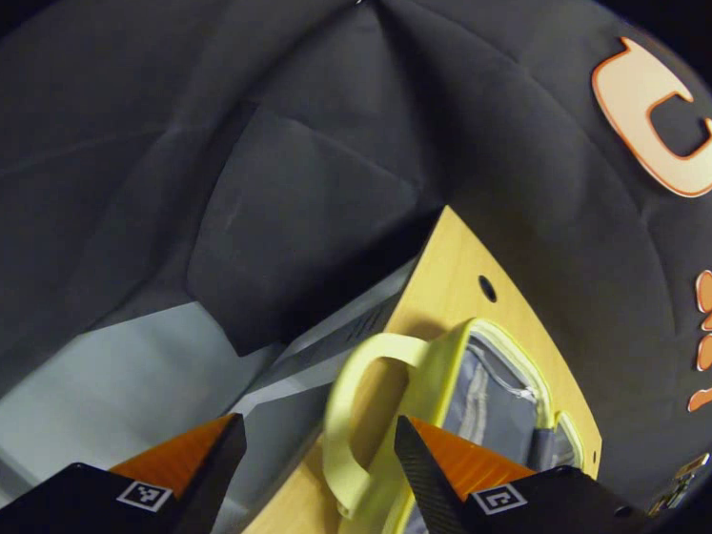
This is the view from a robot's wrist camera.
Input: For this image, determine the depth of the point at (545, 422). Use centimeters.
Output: about 27.3 cm
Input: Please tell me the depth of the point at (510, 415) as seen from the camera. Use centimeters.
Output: about 27.1 cm
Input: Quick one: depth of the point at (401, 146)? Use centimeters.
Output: about 52.6 cm
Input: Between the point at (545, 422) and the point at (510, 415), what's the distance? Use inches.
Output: about 2.6 in
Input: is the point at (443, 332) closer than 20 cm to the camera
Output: no
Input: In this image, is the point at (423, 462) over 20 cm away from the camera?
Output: no
